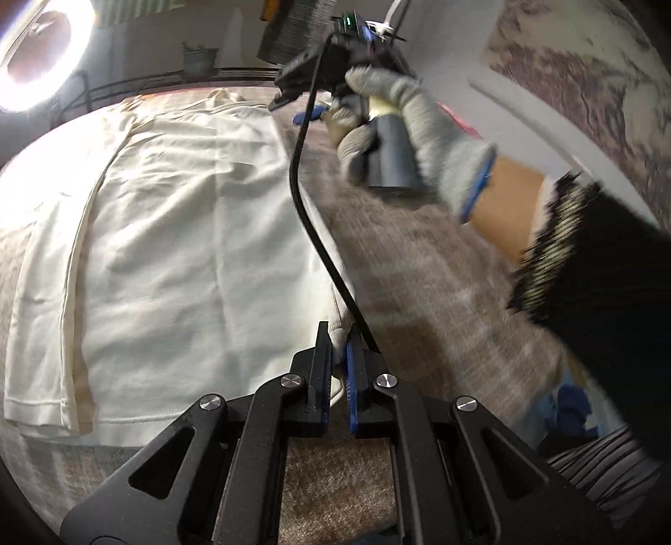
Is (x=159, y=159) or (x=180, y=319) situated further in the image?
(x=159, y=159)

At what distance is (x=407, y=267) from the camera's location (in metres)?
0.199

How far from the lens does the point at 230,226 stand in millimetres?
173

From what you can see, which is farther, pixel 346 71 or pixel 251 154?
pixel 251 154

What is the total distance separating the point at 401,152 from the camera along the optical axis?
0.151 metres

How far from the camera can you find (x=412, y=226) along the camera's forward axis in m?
0.235

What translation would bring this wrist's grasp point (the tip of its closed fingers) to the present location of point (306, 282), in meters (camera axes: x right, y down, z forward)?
(-0.019, -0.024, 0.031)

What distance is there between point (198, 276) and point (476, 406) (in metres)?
0.155

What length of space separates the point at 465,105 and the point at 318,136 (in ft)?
3.606

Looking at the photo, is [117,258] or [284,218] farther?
[284,218]

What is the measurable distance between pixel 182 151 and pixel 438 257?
271 mm

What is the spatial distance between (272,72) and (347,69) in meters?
1.010

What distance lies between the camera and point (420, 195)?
15.6 cm

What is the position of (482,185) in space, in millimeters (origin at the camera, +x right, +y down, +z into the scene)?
(90, -50, 136)

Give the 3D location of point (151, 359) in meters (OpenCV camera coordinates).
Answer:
(-0.098, 0.050, 0.105)

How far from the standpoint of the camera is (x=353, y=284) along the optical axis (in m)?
0.173

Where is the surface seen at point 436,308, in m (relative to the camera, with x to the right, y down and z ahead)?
(0.074, 0.031, 0.180)

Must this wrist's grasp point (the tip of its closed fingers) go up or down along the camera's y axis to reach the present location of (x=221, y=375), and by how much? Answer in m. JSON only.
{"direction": "down", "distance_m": 0.021}

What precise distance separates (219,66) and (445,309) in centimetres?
145.4

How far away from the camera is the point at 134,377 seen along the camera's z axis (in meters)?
0.096

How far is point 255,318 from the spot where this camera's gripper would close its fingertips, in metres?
0.046

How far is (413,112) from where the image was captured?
0.147 meters

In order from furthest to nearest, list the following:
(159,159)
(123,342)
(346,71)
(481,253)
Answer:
1. (481,253)
2. (159,159)
3. (346,71)
4. (123,342)

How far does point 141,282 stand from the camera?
0.127 metres

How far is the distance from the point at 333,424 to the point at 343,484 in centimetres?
3.5

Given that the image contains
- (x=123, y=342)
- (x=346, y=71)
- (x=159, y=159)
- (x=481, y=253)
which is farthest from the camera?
(x=481, y=253)

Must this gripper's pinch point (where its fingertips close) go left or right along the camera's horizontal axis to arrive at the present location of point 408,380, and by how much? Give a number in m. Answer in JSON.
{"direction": "right", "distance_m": 0.043}
